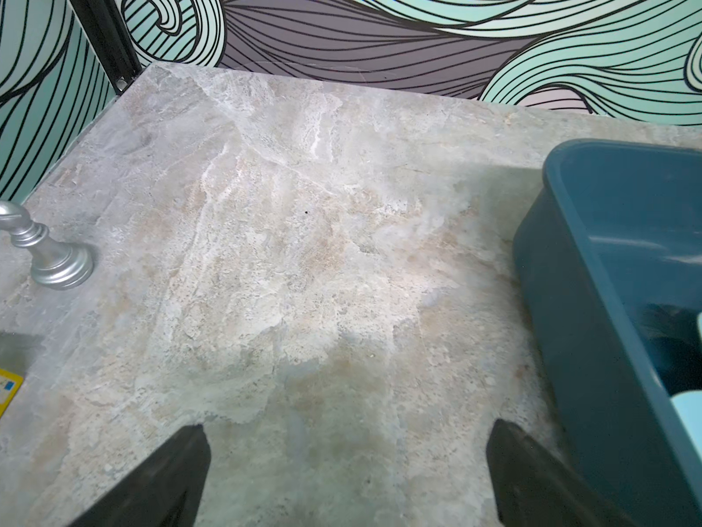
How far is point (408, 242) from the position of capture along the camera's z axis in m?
0.221

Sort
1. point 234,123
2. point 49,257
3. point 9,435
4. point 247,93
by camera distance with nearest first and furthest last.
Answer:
1. point 9,435
2. point 49,257
3. point 234,123
4. point 247,93

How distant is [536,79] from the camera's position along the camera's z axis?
0.367 m

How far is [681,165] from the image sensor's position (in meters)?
0.196

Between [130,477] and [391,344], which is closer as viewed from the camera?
[130,477]

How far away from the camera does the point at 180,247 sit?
0.202 metres

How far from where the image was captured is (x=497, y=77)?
0.366 m

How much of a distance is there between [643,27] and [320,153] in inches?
14.98

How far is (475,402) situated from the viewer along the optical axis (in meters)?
0.162

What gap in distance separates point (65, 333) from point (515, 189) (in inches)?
13.38

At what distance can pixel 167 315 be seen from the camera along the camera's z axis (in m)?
0.175

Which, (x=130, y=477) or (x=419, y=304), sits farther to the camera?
(x=419, y=304)

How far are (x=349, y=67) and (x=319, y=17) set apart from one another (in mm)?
57

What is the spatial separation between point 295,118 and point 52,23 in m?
0.255

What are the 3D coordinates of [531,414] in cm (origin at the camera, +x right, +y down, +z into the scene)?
(9.8, 7.7, 16.1)

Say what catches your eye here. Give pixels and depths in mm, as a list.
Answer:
- silver chess bishop (40,246): 159 mm

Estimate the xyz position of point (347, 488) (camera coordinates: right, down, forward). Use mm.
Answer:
(-2, 98, 136)

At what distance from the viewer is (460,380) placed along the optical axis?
0.551ft
